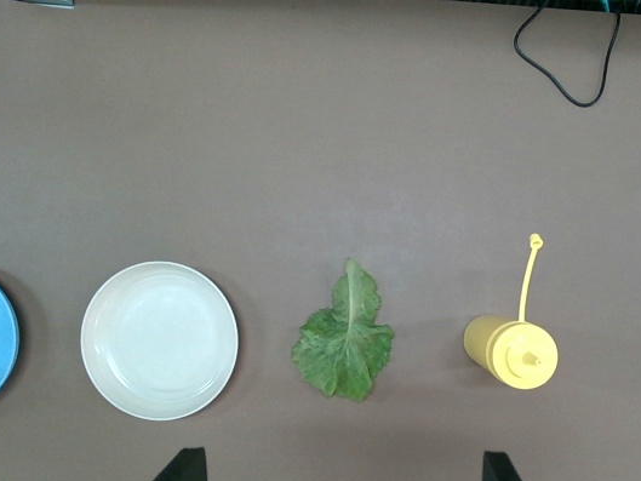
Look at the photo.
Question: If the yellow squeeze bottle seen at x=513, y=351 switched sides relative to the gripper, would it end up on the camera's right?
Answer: no

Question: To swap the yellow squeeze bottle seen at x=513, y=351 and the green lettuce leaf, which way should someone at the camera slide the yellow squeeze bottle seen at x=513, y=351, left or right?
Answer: left

